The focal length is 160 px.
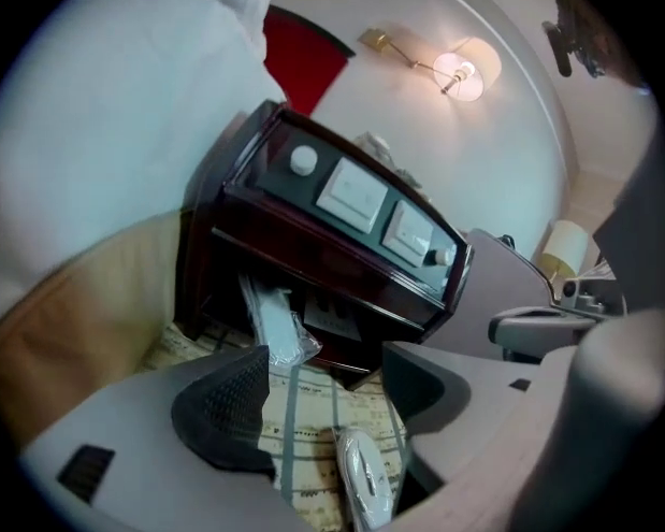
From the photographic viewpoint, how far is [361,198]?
0.23m

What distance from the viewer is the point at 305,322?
1.342ft

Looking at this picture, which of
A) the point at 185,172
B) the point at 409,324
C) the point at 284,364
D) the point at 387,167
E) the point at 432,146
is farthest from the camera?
the point at 432,146

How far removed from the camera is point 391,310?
28.9 cm

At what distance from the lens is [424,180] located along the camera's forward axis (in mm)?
657

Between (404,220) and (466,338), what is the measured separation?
56.0cm

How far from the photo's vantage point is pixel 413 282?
0.27 m

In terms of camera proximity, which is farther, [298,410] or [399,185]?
[298,410]

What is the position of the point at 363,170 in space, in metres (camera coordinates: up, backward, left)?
(0.149, -0.231, -0.050)

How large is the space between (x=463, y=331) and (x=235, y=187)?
787 millimetres

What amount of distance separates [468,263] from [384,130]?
0.62 m

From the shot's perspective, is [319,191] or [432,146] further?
[432,146]

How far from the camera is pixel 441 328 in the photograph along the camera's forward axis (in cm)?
60.4

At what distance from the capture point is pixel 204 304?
0.28m

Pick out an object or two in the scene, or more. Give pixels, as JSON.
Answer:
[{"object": "wrapped slipper", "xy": [364, 480]}, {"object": "lit wall lamp", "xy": [464, 70]}]

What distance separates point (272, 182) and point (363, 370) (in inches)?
18.10

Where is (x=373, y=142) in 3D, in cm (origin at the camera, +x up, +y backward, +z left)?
(22.3, -24.9, -7.6)

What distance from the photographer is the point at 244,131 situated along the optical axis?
0.554 ft
